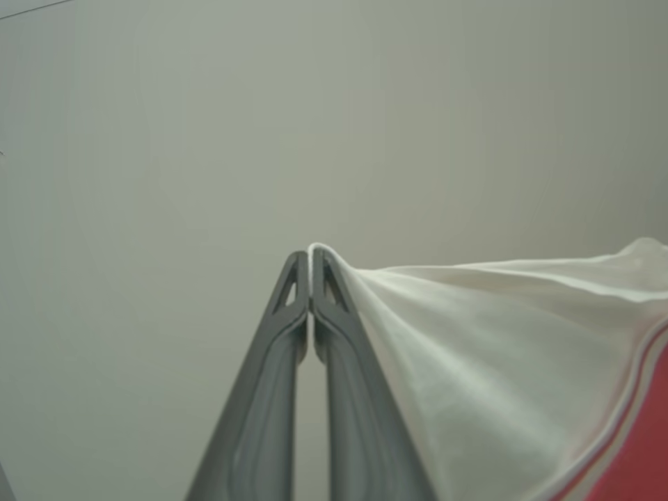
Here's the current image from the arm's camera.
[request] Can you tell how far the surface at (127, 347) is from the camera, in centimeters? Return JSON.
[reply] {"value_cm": 39.4}
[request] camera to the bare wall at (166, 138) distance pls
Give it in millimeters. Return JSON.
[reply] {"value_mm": 391}
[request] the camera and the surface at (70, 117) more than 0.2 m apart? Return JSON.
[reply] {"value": true}
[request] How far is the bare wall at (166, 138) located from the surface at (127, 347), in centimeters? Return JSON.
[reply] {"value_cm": 26.2}
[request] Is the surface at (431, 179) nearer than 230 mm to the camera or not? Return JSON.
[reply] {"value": false}
